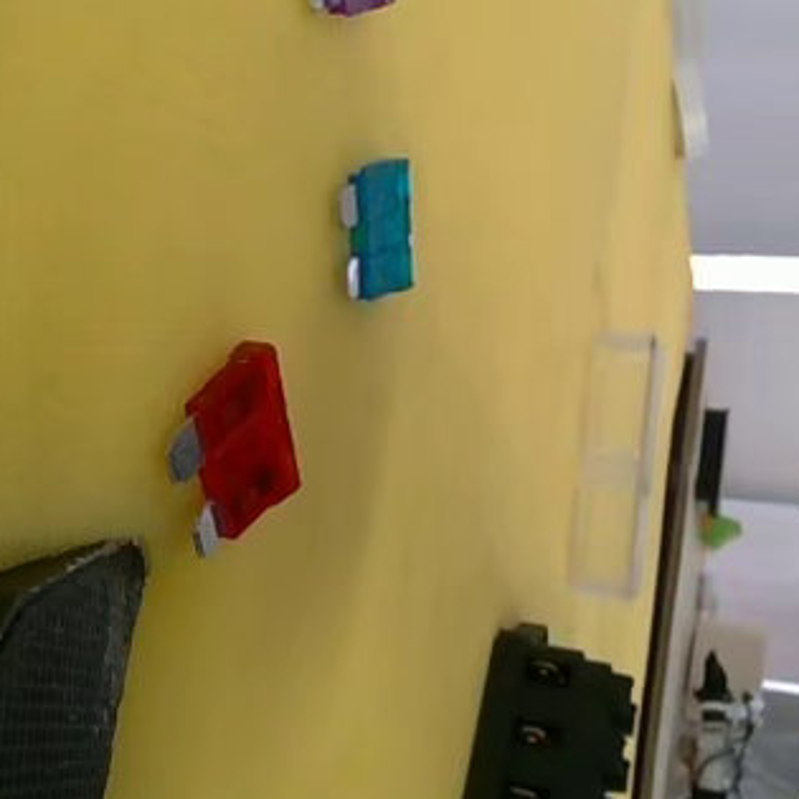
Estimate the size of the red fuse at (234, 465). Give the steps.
Physical size ≈ 1.8 cm
Edge pixels: (216, 371), (246, 528)
Apparent size = √((246 - 216)² + (528 - 371)²) = 160 px
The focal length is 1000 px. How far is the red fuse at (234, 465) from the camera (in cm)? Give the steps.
Distance = focal length × physical size / apparent size = 1000 × 1.8 / 160 = 11.2 cm
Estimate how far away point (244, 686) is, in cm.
11.8
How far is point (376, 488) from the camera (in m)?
0.154
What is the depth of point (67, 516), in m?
0.087
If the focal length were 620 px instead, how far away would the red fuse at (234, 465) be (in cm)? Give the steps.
Distance = focal length × physical size / apparent size = 620 × 1.8 / 160 = 7.0 cm
